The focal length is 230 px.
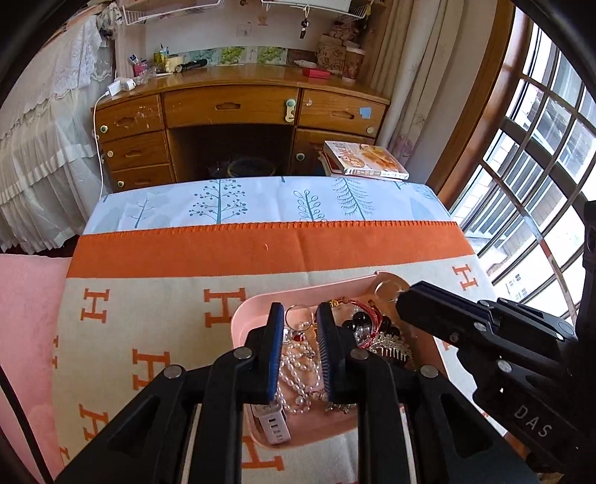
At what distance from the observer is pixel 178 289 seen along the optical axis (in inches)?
9.02

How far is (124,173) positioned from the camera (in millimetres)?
768

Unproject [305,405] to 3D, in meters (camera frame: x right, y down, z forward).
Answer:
(0.008, 0.139, 0.176)

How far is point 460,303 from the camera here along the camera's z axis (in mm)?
99

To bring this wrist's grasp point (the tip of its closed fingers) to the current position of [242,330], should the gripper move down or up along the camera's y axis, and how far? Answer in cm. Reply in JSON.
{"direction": "down", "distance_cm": 3.9}

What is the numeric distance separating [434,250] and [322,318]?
29.8cm

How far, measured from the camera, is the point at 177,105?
0.61 metres

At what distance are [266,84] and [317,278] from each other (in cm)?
70.6

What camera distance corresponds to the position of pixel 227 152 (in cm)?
103.8

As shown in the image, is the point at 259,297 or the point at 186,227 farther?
the point at 186,227

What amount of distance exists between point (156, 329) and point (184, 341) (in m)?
0.04

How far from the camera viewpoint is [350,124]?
76.9cm

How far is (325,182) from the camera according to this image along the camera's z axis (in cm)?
37.9

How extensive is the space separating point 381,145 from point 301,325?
34.59 inches

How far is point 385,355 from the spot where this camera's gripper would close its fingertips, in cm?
12.6

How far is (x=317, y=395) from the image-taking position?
0.599ft

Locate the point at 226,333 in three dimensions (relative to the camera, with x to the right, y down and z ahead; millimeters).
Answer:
(-69, 80, 210)

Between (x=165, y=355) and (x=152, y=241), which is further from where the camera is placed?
(x=152, y=241)

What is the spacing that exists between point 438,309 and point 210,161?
1.21 meters

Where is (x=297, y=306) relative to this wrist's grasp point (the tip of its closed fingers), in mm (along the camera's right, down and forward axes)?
(1, 18, 93)

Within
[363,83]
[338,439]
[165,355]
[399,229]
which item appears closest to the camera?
[338,439]

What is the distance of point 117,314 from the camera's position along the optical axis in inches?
7.68

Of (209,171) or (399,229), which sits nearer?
(399,229)

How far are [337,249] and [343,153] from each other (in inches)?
18.83

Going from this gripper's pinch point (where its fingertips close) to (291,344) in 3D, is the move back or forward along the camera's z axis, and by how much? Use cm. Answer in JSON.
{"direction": "forward", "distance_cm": 8.0}

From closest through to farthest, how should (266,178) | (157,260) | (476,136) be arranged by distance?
1. (157,260)
2. (266,178)
3. (476,136)

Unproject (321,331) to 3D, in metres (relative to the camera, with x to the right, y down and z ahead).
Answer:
(0.011, 0.035, 0.098)
